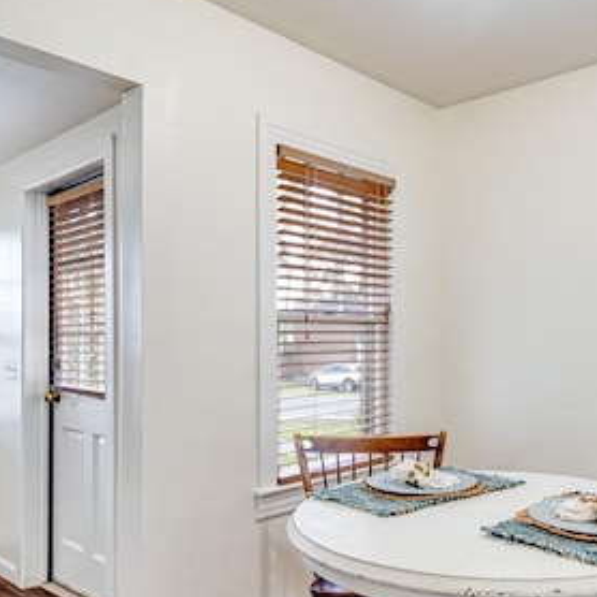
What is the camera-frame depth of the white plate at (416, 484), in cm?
207.0
